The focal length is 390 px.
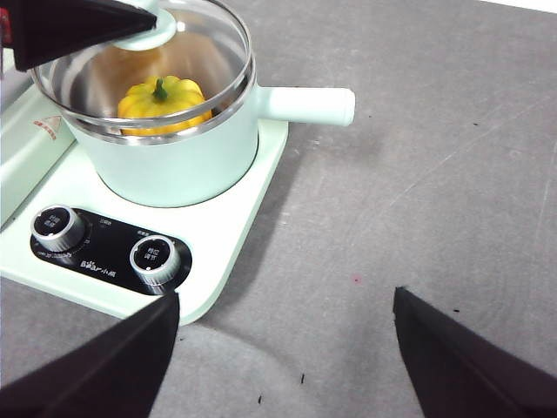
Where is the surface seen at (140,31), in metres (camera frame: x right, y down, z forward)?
(-0.100, -0.121, 0.271)

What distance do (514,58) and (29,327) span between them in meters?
0.66

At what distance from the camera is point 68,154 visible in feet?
1.21

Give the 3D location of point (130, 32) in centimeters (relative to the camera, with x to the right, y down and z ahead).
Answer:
(-10.4, -11.8, 26.5)

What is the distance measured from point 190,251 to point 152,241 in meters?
0.03

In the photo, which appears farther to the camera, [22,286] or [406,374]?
[22,286]

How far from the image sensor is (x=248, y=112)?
31.2cm

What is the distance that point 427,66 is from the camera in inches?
21.38

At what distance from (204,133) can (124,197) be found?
110 mm

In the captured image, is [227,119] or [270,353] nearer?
[227,119]

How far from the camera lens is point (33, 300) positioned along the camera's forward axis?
0.35 m

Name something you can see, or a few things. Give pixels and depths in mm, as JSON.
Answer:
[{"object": "pumpkin", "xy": [164, 97], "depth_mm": 337}, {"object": "grey table", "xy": [453, 174], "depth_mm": 438}]

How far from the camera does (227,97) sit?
0.30m

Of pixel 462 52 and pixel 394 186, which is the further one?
pixel 462 52

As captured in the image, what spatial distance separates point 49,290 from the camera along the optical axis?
302mm

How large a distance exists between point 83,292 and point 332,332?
20.1 centimetres

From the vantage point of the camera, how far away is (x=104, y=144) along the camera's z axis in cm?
27.9

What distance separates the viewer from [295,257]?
0.38 meters
